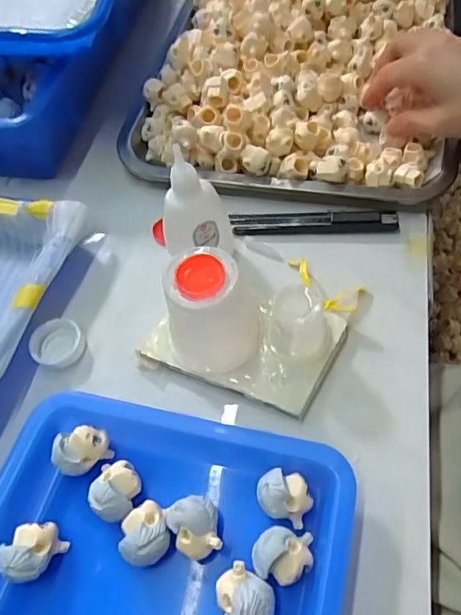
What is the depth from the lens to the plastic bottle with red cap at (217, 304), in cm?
28.6
